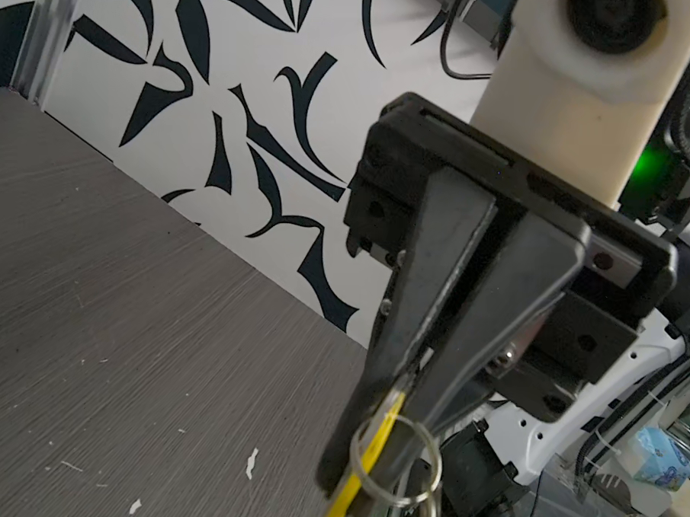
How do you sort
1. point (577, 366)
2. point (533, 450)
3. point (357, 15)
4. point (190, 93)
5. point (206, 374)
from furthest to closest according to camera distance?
point (190, 93) → point (357, 15) → point (206, 374) → point (533, 450) → point (577, 366)

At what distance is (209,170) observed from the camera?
32.94 inches

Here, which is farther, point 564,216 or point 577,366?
point 577,366

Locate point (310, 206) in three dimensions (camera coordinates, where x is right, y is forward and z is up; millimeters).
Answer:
(-45, 807, 75)

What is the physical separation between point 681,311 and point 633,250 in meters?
0.332

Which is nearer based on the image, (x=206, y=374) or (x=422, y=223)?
(x=422, y=223)

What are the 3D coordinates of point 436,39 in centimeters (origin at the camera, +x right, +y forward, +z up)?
(12.7, 67.8, 27.6)

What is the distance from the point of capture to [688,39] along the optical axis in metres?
0.084

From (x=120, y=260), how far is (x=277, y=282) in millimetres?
265

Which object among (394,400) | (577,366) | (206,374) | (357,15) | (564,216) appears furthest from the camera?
(357,15)

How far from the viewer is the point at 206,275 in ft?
2.341

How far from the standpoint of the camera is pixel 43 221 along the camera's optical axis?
0.640 metres

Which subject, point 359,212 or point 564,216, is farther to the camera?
point 359,212

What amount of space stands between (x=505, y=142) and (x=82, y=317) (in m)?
0.519

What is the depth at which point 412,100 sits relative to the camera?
159mm

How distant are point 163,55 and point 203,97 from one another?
3.06 inches

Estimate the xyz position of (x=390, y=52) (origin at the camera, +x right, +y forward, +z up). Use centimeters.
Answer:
(6.8, 70.2, 26.4)

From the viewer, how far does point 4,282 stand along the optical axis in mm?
548

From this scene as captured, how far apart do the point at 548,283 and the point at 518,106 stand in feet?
0.159

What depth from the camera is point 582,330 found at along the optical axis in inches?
5.98

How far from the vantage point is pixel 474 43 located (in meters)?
0.663

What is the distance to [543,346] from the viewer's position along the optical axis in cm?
16.2

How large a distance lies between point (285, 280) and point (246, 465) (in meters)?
0.375
